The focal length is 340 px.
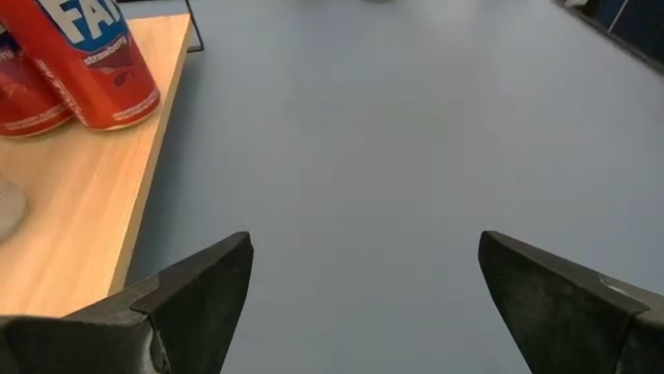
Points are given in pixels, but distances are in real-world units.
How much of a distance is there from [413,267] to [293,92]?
0.262 meters

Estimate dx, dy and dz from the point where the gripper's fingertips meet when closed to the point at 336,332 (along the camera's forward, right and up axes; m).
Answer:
(0.103, -0.009, -0.070)

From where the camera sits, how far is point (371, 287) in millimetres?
234

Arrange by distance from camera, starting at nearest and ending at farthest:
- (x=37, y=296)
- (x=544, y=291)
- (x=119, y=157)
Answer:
1. (x=544, y=291)
2. (x=37, y=296)
3. (x=119, y=157)

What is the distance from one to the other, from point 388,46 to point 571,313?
478 mm

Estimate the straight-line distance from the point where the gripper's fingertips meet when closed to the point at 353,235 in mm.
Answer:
158

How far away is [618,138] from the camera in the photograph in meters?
0.338

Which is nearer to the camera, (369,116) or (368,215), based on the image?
(368,215)

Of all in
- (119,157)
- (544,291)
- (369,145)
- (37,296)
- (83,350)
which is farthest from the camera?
(369,145)

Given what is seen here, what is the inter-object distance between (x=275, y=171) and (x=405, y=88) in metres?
0.200

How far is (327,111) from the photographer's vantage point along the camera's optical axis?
38.0cm

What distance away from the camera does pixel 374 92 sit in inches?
15.93

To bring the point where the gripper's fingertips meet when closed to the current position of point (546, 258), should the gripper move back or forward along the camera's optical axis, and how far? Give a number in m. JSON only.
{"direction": "back", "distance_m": 0.026}

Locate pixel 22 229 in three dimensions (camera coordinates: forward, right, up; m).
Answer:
(0.218, -0.205, -0.024)

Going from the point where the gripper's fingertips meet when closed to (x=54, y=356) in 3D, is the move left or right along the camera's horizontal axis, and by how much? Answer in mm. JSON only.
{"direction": "left", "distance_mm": 44}

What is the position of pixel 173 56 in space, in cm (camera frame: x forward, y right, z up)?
(36.6, -17.7, 14.8)

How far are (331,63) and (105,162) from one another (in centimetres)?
30.0

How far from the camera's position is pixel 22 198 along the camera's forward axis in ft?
0.726

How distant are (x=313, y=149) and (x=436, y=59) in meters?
0.243

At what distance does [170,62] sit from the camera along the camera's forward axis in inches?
13.99

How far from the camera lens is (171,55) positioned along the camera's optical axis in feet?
1.199

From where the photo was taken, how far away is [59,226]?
0.717ft

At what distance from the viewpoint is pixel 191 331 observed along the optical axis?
71 millimetres

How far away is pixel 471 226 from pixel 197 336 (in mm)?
240

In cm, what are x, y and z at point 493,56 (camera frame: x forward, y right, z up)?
(46.5, 22.0, 18.8)

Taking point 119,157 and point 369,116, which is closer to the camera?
point 119,157

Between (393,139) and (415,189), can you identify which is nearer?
(415,189)
